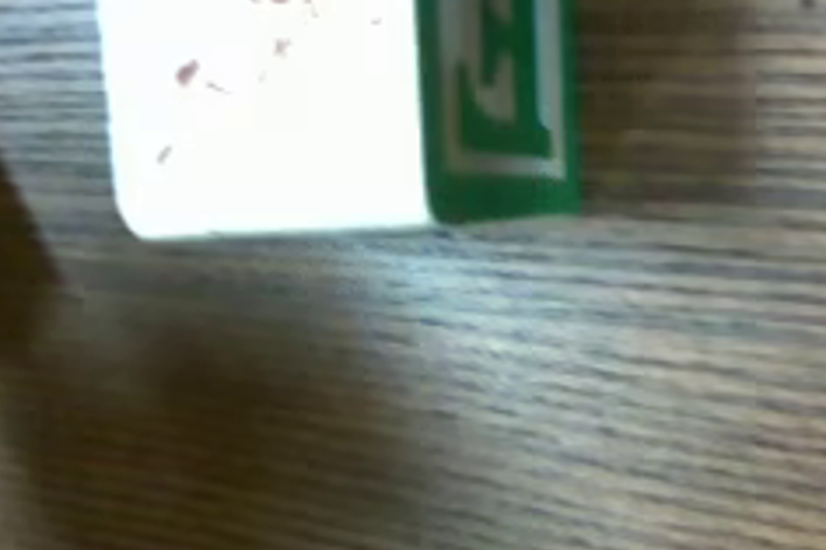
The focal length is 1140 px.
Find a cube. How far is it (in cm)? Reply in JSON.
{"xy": [334, 12], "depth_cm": 8.4}
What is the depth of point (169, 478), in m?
0.14
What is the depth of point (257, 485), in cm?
13.3
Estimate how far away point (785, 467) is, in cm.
10.5
